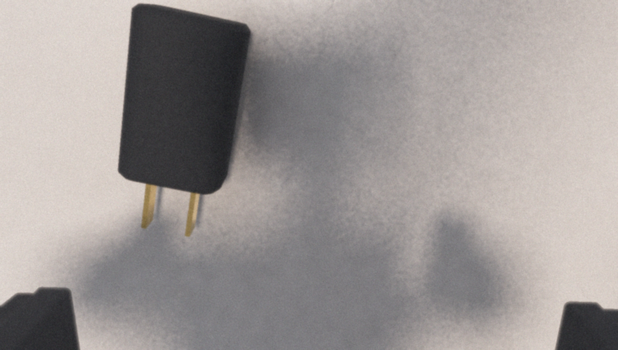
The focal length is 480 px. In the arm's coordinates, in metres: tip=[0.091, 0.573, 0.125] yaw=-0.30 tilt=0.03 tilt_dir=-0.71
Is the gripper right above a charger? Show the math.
Charger: pixel (180, 102)
Spot straight below the gripper: (311, 197)
Error right in the image ≈ -0.033 m
Error up in the image ≈ 0.034 m
Image right, in the arm's axes = (cos(yaw), sin(yaw)) = (cos(-0.30), sin(-0.30)) = (0.955, -0.296)
Image up, in the arm's axes = (-sin(yaw), cos(yaw)) = (0.296, 0.955)
Move = error right × image right + error up × image up = -0.033 × (0.955, -0.296) + 0.034 × (0.296, 0.955) = (-0.021, 0.042) m
Target = tip + move = (0.091, 0.573) + (-0.021, 0.042) = (0.070, 0.615) m
Distance to move = √((-0.021)² + 0.042²) = 0.047 m
Lined up (within 0.02 m)? 0.047 ≥ 0.02, so no
